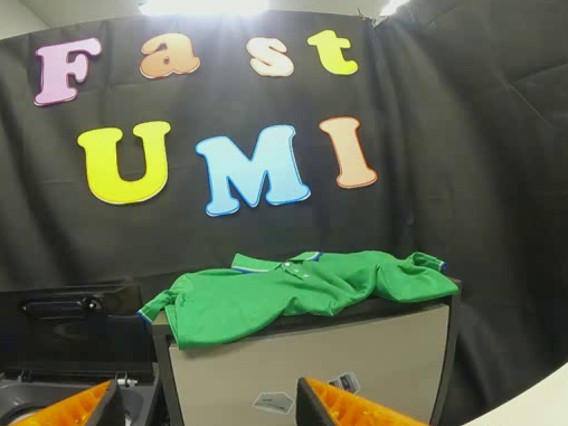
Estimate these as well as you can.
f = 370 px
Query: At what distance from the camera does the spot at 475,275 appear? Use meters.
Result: approx. 1.056 meters
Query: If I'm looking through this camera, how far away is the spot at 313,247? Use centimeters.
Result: approx. 120.8 centimeters
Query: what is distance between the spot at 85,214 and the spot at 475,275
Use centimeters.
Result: approx. 128.2 centimeters
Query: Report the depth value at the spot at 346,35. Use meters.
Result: approx. 1.400 meters
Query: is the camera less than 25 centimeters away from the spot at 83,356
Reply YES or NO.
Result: NO
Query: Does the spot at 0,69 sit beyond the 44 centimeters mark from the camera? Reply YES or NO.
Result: YES
